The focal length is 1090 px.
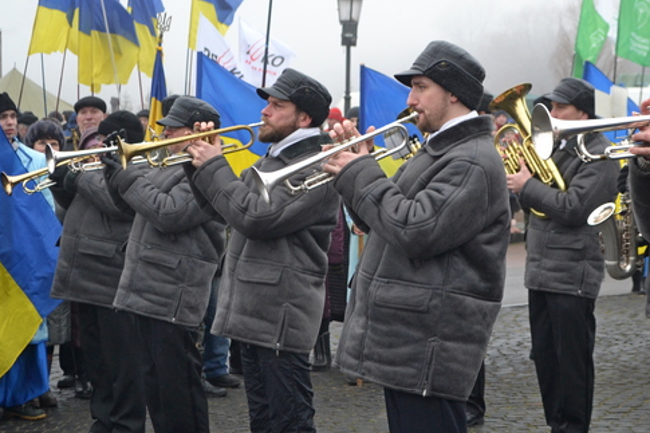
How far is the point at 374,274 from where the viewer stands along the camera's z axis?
4.30 metres

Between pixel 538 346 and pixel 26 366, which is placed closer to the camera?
pixel 538 346

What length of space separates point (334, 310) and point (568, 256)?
3.61m

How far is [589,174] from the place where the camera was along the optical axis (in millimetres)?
6551

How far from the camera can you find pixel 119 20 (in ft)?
45.7

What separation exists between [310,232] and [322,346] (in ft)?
15.1

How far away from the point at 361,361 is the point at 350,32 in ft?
43.6

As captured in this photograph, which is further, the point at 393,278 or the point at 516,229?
the point at 516,229

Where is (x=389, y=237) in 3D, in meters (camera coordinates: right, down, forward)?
(0.24, 0.08, 4.08)

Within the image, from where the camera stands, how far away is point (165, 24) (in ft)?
43.9

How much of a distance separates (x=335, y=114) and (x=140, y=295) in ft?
19.3

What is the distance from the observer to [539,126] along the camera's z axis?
415 centimetres

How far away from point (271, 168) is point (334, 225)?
1.50ft

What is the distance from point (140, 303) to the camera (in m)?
6.27

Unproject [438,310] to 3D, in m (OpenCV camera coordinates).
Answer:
(0.43, 0.36, 4.12)

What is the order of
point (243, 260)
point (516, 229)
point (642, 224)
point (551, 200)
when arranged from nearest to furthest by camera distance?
point (642, 224), point (243, 260), point (551, 200), point (516, 229)

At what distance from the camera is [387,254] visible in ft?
14.0

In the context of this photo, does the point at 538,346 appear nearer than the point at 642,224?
No

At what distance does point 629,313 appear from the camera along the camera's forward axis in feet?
41.4

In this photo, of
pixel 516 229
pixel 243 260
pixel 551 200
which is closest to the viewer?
pixel 243 260

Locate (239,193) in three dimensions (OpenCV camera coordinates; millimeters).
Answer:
(-408, -109, 5275)

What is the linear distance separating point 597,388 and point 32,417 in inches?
171

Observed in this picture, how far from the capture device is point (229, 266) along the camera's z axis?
5.57 m
